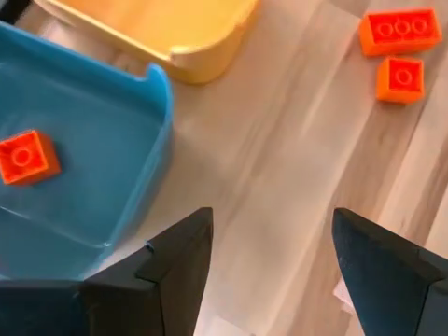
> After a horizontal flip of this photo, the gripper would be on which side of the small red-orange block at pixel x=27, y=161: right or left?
Left
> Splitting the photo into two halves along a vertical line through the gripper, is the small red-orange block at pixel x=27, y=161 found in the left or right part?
Left
